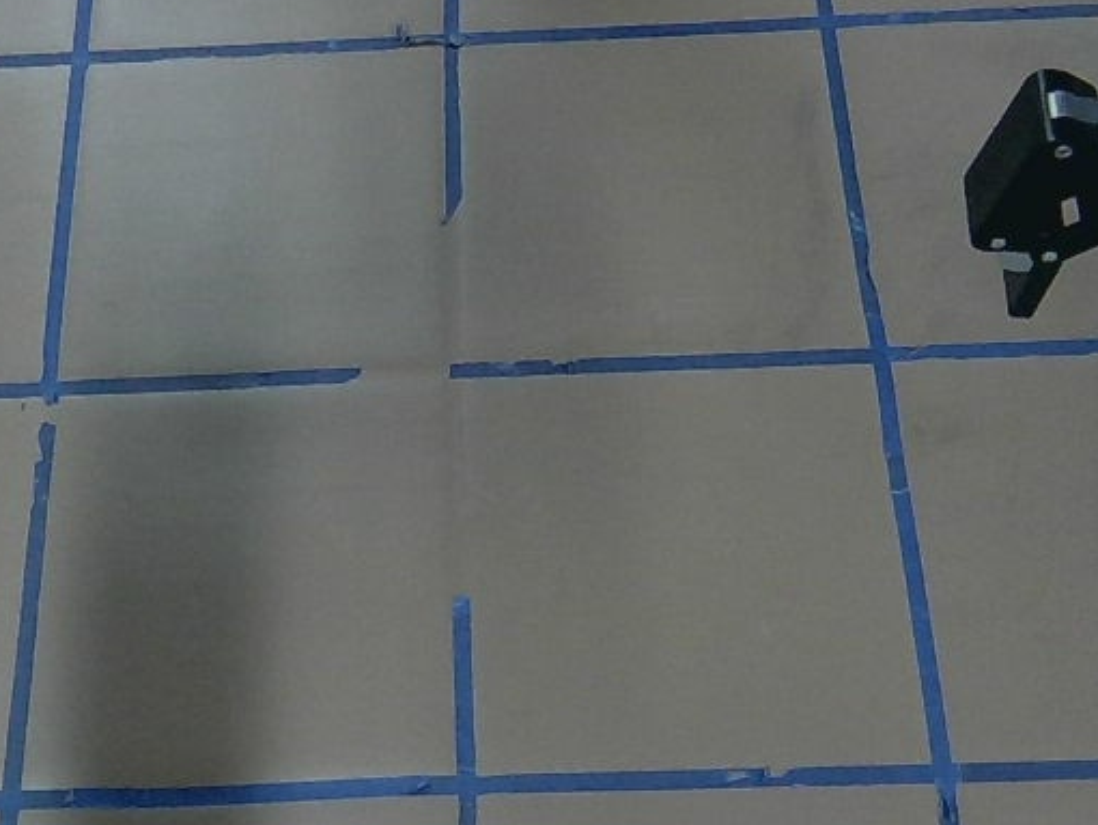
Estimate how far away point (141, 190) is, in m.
0.946
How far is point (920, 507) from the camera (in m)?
0.833
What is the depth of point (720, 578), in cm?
82.6
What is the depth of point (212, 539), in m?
0.846
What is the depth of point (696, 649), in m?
0.804
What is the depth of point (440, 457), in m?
0.862
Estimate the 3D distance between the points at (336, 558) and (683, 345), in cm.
23.7
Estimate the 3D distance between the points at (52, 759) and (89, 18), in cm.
48.9
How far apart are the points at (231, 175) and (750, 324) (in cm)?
33.4
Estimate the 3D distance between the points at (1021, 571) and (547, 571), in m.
0.257
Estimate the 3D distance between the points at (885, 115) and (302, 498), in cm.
43.6
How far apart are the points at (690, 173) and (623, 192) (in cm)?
4.3
